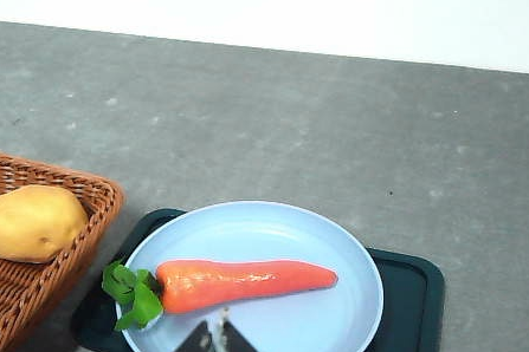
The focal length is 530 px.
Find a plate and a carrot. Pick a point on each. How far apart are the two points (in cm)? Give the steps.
Plate: pixel (308, 333), depth ≈ 39.0 cm
Carrot: pixel (185, 286), depth ≈ 38.8 cm
Difference in the image plane ≈ 9.6 cm
Depth difference = 39.0 - 38.8 = 0.2 cm
Straight-line distance = √(difference in the image plane² + depth difference²) = √(9.6² + 0.2²) = 9.6 cm
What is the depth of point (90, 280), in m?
0.452
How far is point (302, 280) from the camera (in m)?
0.408
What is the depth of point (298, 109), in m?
0.640
